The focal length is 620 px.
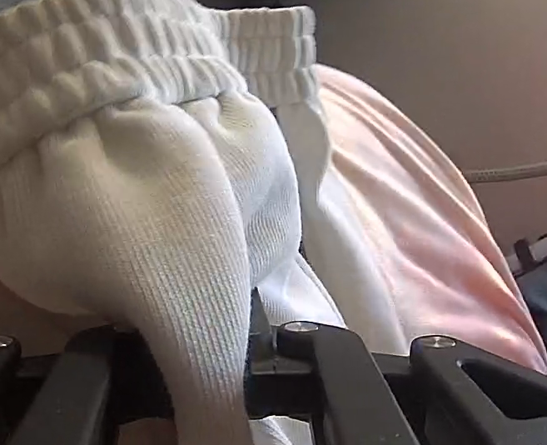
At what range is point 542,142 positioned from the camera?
1.52m

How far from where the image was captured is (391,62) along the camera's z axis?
1697 mm

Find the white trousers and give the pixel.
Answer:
(144, 201)

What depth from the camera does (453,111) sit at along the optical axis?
162.9 cm

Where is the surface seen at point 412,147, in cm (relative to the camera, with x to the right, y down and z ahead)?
(12.1, -6.2, 52.9)

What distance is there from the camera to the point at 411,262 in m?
0.45

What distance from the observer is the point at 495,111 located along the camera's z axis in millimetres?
1569

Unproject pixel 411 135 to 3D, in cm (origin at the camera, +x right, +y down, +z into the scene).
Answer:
(12.2, -7.4, 53.5)

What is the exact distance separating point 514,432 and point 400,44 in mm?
1712

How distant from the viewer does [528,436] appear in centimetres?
7.1

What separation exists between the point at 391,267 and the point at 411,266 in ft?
0.09

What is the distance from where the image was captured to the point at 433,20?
1.61 meters

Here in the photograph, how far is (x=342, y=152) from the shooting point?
17.76 inches
